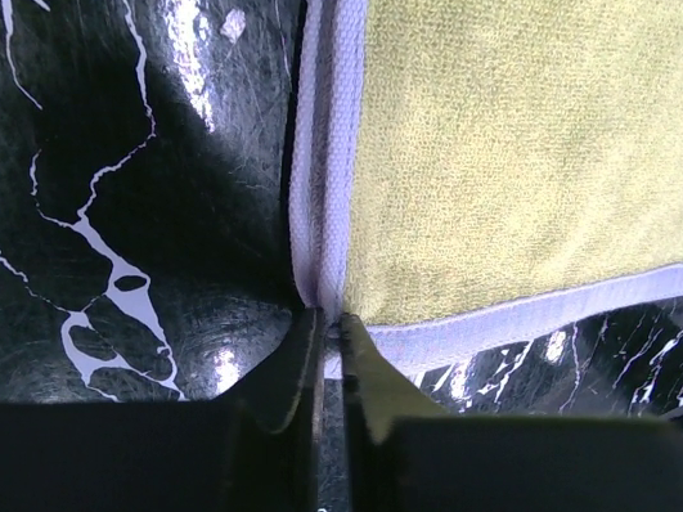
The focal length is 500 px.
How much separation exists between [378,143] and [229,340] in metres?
0.071

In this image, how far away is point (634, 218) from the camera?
0.200 metres

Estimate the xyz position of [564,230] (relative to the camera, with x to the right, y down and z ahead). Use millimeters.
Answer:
(80, -9, 181)

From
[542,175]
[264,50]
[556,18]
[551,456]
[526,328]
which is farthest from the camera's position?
[526,328]

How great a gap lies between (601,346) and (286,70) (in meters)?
0.225

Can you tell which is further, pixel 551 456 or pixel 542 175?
pixel 542 175

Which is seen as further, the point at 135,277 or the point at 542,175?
the point at 542,175

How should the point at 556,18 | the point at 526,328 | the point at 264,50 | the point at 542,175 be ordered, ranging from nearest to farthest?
the point at 264,50 → the point at 556,18 → the point at 542,175 → the point at 526,328

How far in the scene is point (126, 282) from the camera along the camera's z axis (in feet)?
0.407

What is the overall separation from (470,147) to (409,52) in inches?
1.38

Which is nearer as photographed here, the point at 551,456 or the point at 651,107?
the point at 551,456

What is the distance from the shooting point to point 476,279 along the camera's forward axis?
172 mm

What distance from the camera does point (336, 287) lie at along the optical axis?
0.145m

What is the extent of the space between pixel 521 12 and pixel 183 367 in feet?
0.441

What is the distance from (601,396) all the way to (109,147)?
0.292 meters

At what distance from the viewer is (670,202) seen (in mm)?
206

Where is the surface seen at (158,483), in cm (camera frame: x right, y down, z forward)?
(-1.3, 1.7, 3.6)

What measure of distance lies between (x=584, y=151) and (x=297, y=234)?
101mm

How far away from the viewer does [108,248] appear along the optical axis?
0.118 metres

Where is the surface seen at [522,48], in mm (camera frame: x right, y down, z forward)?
(49, -57, 137)

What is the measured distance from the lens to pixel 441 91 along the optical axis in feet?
0.432

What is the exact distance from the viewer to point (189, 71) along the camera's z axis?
108 mm

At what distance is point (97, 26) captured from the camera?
0.097 metres
